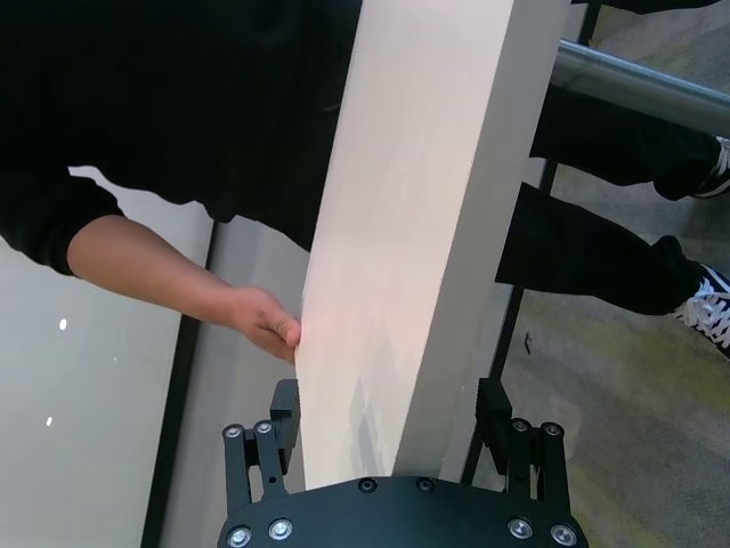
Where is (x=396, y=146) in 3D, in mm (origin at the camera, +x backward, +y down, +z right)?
(-216, -64, 18)

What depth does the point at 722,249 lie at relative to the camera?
85.9cm

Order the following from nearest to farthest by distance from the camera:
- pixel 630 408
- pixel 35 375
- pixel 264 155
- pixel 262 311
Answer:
pixel 262 311, pixel 264 155, pixel 630 408, pixel 35 375

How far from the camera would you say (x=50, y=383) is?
125.5 centimetres

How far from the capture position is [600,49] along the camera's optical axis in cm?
133.4

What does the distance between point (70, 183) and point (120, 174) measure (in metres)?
0.072

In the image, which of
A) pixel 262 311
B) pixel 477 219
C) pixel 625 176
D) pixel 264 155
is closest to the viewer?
pixel 477 219

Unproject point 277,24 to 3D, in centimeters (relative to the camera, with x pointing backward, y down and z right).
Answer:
(-51.8, -29.6, -9.6)

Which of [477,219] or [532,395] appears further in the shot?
[532,395]

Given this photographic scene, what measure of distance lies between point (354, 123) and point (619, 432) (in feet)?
3.251

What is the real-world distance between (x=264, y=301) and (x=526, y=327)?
3.841 feet

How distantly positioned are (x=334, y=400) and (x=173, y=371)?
1.218m

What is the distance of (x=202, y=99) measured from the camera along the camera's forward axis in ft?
1.719

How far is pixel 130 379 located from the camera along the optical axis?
1299mm

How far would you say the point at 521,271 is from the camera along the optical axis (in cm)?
73.4

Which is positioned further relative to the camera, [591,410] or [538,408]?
[538,408]

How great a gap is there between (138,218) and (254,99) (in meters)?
0.828

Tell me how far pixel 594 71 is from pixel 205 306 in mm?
413

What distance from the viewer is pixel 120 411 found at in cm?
130.7

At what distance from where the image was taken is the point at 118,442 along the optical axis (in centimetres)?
132.0

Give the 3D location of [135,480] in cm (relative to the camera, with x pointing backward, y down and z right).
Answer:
(-135.0, 61.2, -68.3)

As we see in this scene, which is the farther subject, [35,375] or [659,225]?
[35,375]

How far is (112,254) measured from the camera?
0.501 meters
